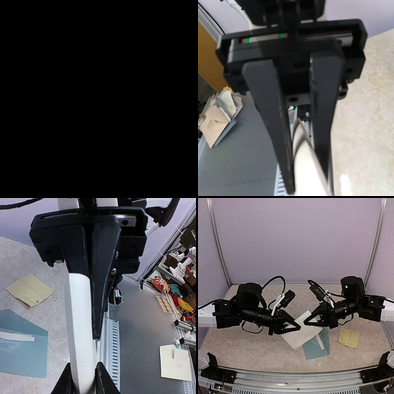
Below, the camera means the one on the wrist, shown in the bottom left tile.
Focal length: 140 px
For alignment with the bowed sheet at column 80, row 332, how should the TCP move across and up or down in its own frame? Tell me briefly.
Go 0.2 cm left and 3.8 cm up.
From this vantage point, how far off is the bowed sheet at column 80, row 332? Tell me briefly.
The depth is 7.2 cm.
